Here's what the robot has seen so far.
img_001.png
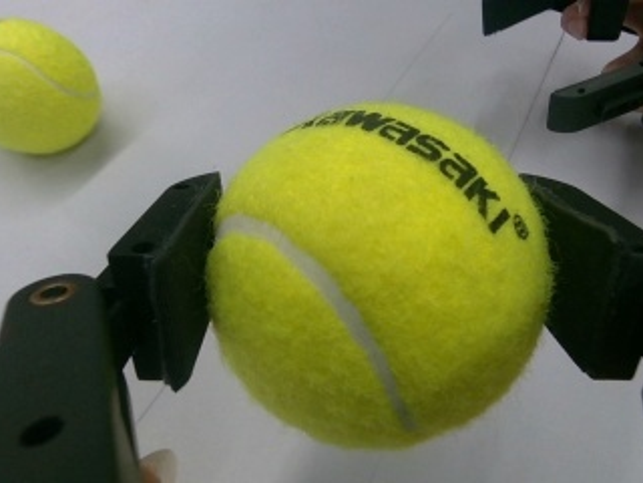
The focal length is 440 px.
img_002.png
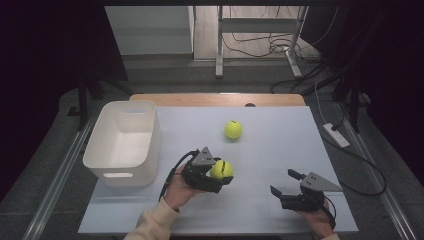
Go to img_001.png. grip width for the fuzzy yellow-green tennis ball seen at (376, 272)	0.055 m.
